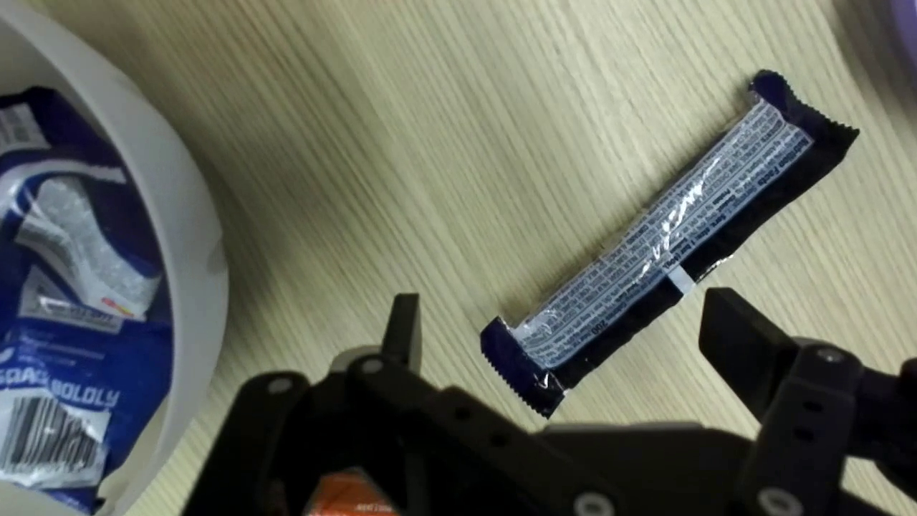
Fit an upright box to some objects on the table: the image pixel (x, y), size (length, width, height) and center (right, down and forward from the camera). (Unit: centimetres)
1. dark blue snack bar: [782, 147], [15.9, 4.2, 2.2], [7.8, -0.5, 20.8] cm

